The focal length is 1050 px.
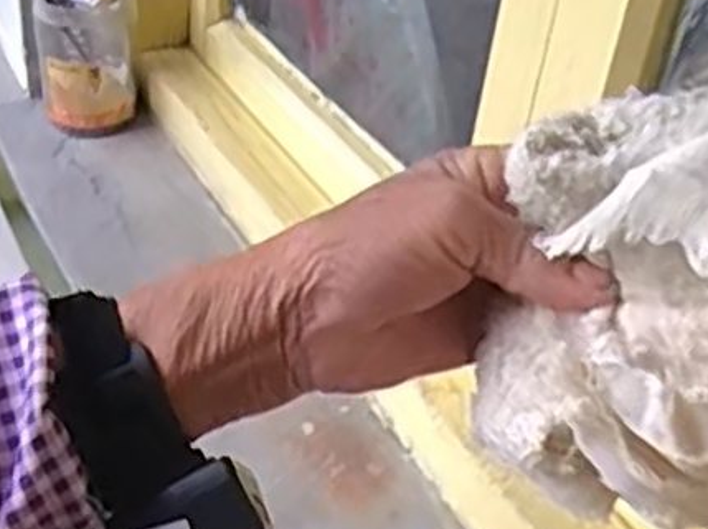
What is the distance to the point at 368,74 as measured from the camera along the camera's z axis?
0.773 m

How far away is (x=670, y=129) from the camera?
13.67 inches

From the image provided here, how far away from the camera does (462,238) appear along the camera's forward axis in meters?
0.357

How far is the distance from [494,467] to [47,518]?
1.017ft

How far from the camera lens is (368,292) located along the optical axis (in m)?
0.359

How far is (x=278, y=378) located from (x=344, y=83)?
1.506 feet

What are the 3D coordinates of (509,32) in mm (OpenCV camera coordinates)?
(78, -121, 565)

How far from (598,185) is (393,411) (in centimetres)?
36.1

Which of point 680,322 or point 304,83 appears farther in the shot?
point 304,83

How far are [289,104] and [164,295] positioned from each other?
47.8cm

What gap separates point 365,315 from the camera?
0.366 meters

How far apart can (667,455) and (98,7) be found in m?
0.671

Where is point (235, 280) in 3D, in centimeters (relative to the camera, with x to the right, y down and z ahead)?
(-4.2, 0.6, 36.6)

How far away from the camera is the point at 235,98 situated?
0.859m

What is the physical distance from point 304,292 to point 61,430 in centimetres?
9.4

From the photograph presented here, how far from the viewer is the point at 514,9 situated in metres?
0.558

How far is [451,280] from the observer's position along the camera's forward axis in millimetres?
367

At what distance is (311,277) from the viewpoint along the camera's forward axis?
0.360m

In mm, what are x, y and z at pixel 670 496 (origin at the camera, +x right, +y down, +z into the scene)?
(98, 73, 348)
